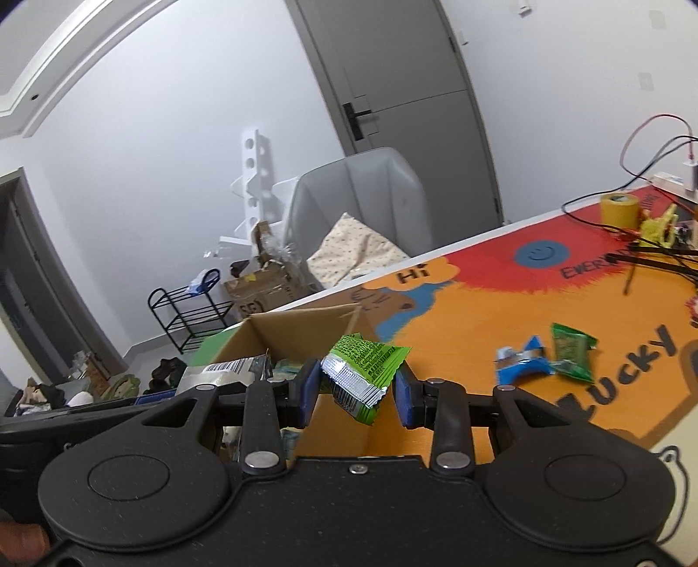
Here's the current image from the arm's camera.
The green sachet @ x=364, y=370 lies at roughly 0.13 m from the camera.
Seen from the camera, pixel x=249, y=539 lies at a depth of 0.04 m.
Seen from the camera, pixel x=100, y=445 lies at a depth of 0.05 m.
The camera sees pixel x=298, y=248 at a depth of 1.15 m.
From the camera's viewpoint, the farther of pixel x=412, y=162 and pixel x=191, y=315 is pixel x=191, y=315.
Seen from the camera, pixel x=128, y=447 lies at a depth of 0.05 m.
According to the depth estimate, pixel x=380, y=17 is 1.45 m from the camera.
